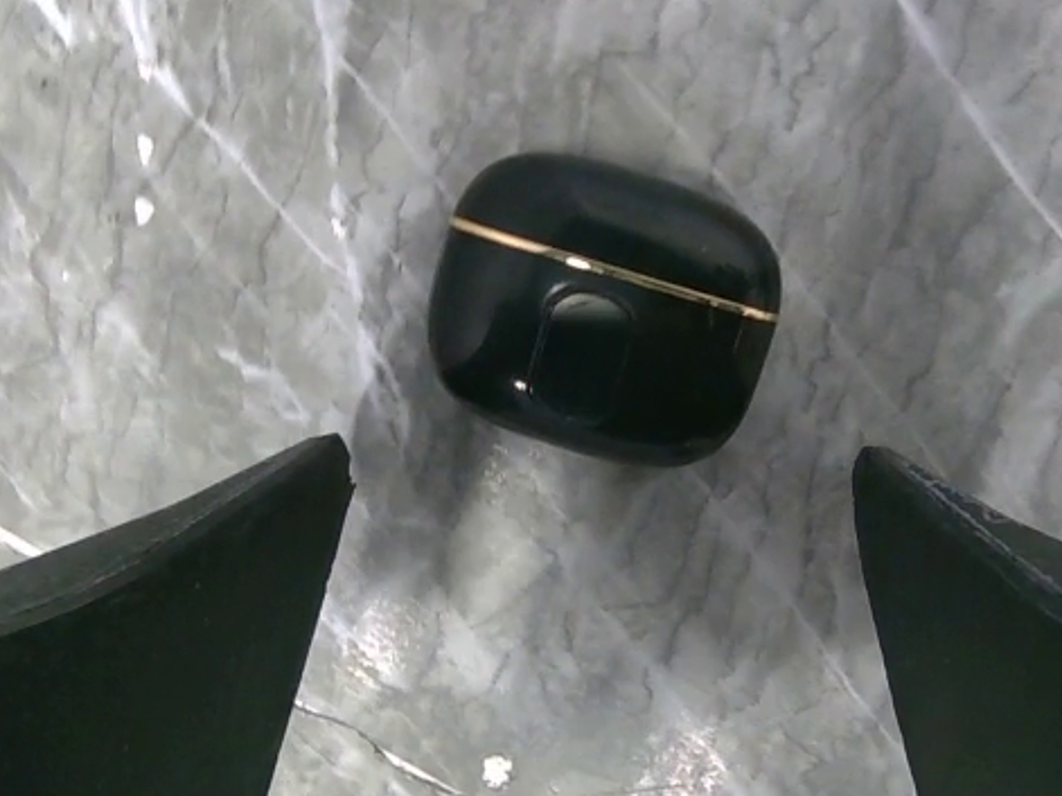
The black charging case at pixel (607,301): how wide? 5.2 centimetres
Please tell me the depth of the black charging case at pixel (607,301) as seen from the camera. 12.9 centimetres
